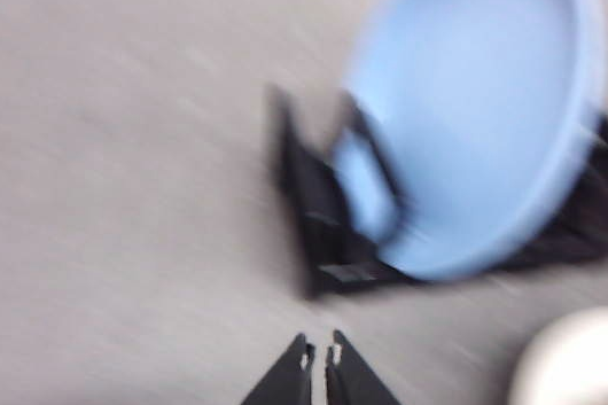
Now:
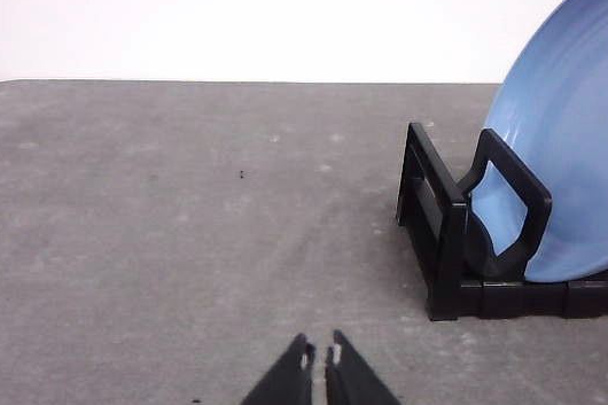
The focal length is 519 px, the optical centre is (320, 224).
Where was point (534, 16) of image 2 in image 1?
out of view
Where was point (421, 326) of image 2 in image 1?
[288, 312]
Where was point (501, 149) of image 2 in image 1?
[361, 122]
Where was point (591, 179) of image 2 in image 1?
[447, 159]
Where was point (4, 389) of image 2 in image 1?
out of view
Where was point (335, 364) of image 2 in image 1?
on the gripper
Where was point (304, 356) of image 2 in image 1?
on the gripper
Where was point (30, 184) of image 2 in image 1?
out of view
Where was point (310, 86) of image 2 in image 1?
out of view
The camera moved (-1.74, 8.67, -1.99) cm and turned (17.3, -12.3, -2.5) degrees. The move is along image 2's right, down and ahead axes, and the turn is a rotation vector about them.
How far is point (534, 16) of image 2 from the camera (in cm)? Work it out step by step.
Match in image 1: out of view, so can't triangulate
Depth by eye ≈ 67.2 cm
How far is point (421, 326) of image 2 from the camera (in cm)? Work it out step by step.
Match in image 1: (288, 312)
Lens distortion: small
Without the rotation = (288, 312) rotated by (-17.3, 12.3, 2.5) degrees = (395, 491)
Shift in y = 491 - 326 = 165 px
Pixels from centre = 491 - 224 = 267 px
Depth = (focal length · move down - pixels from centre · move ahead) / shift = (519 · 8.67 - 267 · (-1.99)) / 165 = (4499.73 - (-531.33)) / 165 = 5031.06 / 165 = 30.5 cm
